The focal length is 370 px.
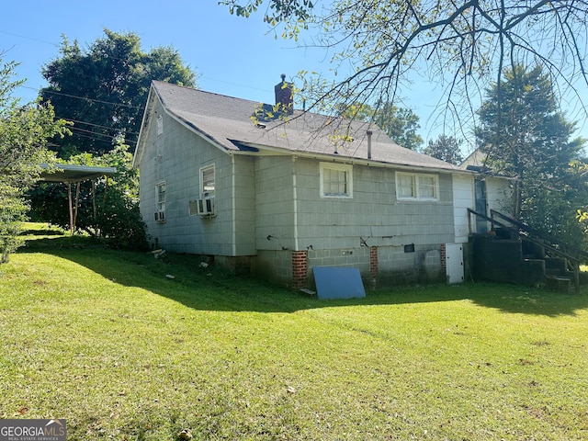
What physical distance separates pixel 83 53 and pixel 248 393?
33.4m

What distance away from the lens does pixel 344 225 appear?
33.5 feet

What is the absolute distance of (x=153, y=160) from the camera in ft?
50.3

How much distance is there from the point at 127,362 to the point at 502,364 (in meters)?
4.49

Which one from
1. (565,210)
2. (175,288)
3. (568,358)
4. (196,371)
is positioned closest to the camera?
(196,371)

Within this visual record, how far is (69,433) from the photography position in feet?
8.91

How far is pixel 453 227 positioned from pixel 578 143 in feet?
47.1

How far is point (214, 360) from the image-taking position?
4.18 metres

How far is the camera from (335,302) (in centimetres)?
855

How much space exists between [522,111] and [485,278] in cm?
978

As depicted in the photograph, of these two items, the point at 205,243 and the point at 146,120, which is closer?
the point at 205,243

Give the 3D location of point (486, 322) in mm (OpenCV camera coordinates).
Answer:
(3632, 1933, 7008)

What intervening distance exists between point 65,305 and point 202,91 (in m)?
11.3

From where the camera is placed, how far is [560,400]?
12.3 ft

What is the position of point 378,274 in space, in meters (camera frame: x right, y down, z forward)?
(2.48, 1.59, 10.98)

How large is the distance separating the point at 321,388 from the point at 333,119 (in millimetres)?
3107

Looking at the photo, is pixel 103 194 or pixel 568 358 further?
pixel 103 194

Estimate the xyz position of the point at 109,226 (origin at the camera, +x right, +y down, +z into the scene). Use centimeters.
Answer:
(-665, 22, 1340)

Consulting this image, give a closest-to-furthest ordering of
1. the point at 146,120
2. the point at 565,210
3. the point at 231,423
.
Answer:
the point at 231,423
the point at 565,210
the point at 146,120

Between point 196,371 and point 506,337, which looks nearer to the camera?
point 196,371

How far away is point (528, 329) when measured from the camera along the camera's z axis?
6609mm

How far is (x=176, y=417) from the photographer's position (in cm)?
301

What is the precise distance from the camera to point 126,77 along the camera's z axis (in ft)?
98.1
